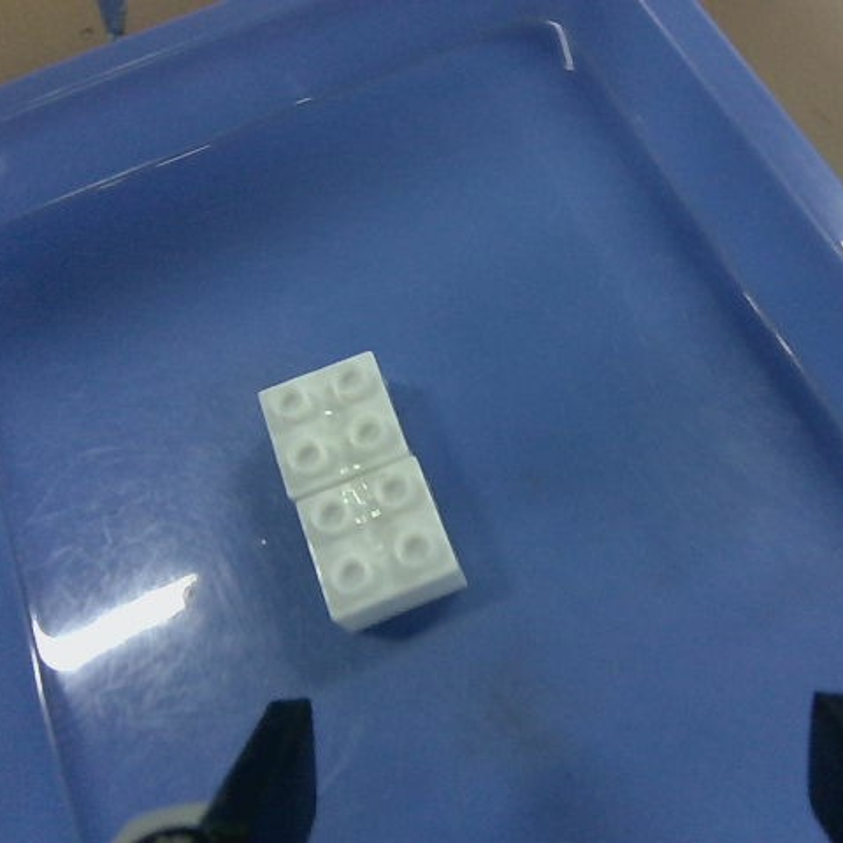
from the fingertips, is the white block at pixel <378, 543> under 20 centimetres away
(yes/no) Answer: yes
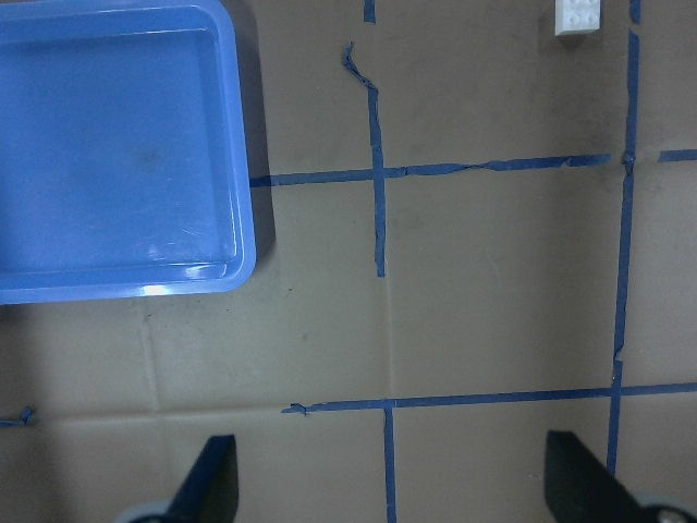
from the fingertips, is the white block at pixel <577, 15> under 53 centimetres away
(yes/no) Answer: yes
